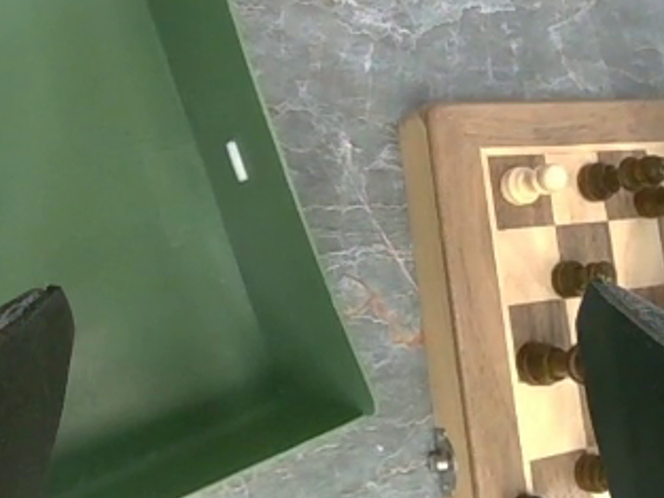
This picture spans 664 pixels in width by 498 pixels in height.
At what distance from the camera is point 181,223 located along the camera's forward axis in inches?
13.20

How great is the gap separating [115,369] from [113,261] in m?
0.037

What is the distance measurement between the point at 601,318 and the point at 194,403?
21.7cm

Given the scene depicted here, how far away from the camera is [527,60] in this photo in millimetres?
421

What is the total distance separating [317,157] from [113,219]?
0.086 metres

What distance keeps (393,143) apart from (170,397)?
0.456 ft

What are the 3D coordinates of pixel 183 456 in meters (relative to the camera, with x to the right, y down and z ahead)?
(-0.051, 0.070, 0.316)

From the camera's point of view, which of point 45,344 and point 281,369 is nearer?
point 45,344

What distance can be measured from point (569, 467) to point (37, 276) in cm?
22.0

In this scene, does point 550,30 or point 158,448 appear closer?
point 158,448

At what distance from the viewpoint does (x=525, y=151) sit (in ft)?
1.254

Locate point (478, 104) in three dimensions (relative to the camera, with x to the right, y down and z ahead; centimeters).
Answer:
(6.0, -6.0, 37.4)

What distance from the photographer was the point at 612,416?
5.21 inches

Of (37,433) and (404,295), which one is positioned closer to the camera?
(37,433)

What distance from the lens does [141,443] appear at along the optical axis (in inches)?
12.59

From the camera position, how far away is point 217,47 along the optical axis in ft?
0.972

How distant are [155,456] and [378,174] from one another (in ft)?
0.467

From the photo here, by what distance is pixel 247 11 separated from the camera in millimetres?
358

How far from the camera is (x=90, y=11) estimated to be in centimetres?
32.8

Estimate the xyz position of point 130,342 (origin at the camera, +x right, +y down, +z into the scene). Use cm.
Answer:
(-7.0, 3.2, 32.2)

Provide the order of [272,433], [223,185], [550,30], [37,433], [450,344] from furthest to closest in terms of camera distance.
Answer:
[550,30] → [450,344] → [223,185] → [272,433] → [37,433]

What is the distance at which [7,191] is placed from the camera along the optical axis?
309 millimetres

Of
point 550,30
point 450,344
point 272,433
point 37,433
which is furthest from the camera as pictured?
point 550,30
